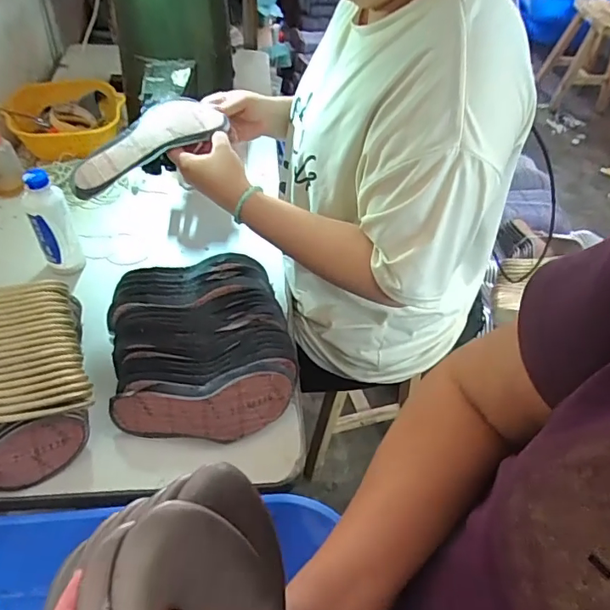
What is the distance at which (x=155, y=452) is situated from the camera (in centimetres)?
63.3

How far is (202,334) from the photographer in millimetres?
668

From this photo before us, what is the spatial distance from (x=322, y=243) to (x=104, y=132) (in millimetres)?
581

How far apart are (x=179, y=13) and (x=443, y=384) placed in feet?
2.683

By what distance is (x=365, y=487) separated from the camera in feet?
1.234

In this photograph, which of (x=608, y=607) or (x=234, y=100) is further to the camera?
(x=234, y=100)

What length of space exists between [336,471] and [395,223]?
1011mm

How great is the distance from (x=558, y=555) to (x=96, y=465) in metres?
0.564

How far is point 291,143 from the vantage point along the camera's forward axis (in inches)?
32.96

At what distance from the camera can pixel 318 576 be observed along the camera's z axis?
34.8 cm

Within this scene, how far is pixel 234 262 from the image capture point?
77.1 cm

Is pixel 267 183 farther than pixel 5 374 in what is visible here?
Yes

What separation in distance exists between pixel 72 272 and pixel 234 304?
29.5 centimetres

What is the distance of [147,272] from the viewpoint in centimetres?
76.9

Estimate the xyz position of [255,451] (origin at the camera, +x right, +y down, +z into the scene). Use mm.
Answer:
(-64, 188, 643)

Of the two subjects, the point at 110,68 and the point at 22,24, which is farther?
the point at 110,68

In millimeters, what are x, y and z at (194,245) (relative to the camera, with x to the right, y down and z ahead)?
(-196, -106, 883)

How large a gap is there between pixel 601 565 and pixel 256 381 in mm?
471

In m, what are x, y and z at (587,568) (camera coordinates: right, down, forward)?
(0.107, 0.100, 0.193)

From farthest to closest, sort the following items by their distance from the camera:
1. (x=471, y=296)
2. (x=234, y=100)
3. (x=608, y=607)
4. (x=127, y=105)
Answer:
(x=127, y=105) → (x=471, y=296) → (x=234, y=100) → (x=608, y=607)

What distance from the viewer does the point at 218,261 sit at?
0.762 m

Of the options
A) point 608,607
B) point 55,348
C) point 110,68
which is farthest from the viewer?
point 110,68

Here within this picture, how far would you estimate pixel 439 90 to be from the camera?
0.521 m
